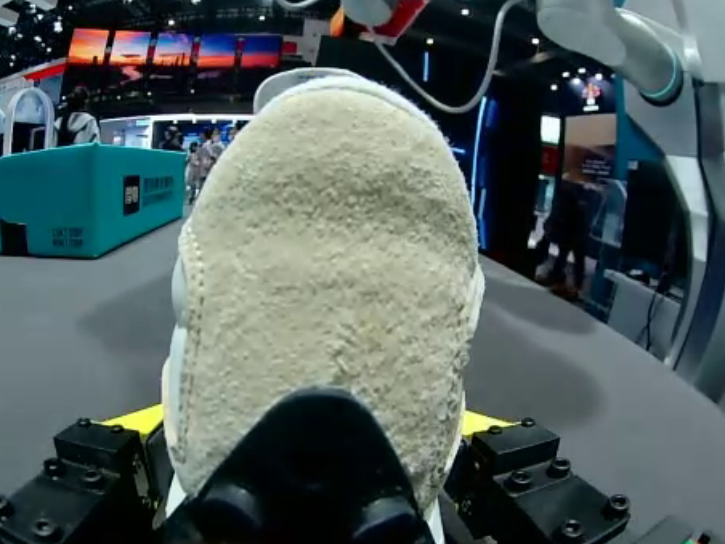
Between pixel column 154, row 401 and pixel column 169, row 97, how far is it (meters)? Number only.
5.409
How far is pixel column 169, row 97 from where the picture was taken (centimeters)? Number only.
396.0
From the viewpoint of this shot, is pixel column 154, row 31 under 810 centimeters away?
yes
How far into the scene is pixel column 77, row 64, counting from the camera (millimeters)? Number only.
3259
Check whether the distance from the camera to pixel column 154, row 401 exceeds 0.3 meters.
no
